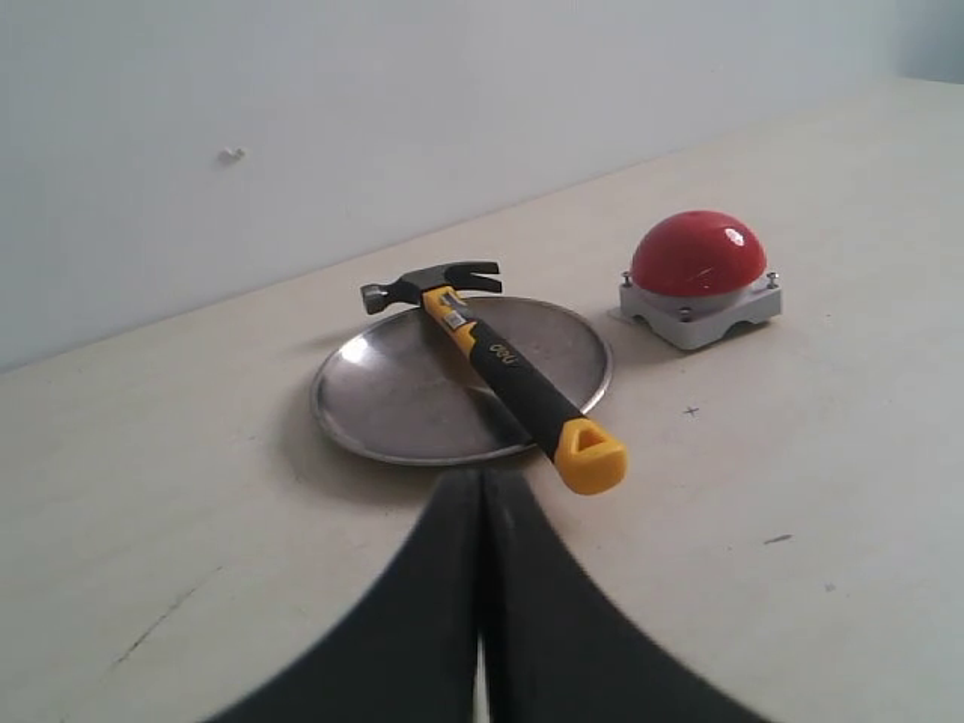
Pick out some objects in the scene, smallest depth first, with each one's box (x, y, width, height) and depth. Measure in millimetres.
yellow and black hammer: [362, 262, 265, 232]; 358 mm
red dome button: [631, 211, 136, 86]; 508 mm
gray metal plate: [310, 297, 302, 168]; 516 mm

